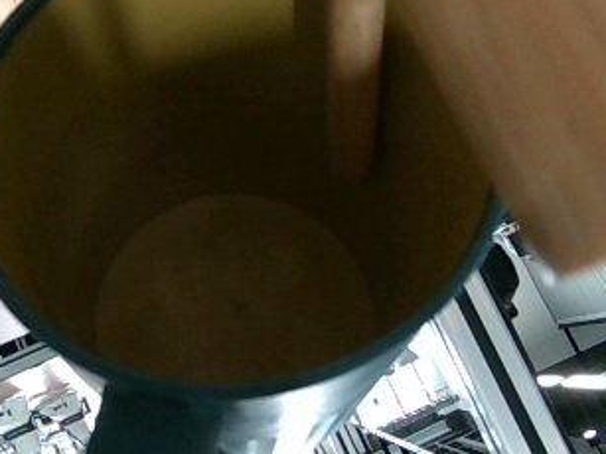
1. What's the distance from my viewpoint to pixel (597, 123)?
I'd estimate 111 millimetres.
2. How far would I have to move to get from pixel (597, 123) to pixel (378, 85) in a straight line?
Estimated: 47 millimetres.
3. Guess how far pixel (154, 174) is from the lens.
180 millimetres from the camera.
